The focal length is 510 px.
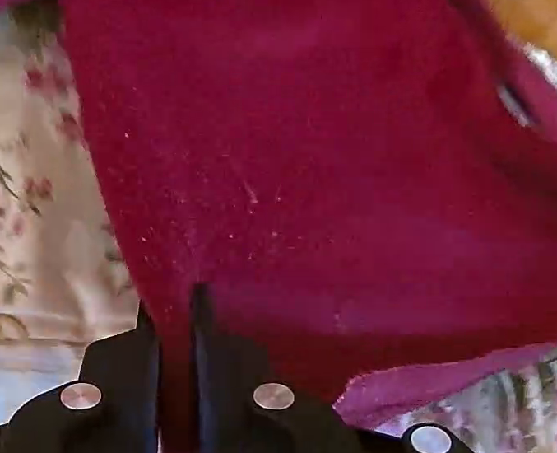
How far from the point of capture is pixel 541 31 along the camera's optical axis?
68.4 centimetres

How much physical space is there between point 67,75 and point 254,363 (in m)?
0.159

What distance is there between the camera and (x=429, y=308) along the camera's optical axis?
0.196 metres

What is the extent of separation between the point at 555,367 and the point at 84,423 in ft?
1.036

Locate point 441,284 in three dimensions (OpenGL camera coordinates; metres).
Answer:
(0.068, -0.025, -0.204)

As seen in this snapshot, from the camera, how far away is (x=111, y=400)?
0.079m

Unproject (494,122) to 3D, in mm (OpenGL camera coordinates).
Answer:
(126, 55, -269)

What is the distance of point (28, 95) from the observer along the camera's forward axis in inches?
7.03

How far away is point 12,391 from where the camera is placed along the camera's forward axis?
0.417ft

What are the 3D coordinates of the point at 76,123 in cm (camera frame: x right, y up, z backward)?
(-7.9, 4.0, -18.5)

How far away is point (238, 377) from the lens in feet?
0.287

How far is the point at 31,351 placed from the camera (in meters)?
0.136

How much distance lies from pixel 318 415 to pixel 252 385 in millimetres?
14

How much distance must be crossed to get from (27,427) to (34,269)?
94 mm

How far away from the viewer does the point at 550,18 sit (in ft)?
2.164

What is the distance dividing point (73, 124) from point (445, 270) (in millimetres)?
164

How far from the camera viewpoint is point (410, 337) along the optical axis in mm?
186
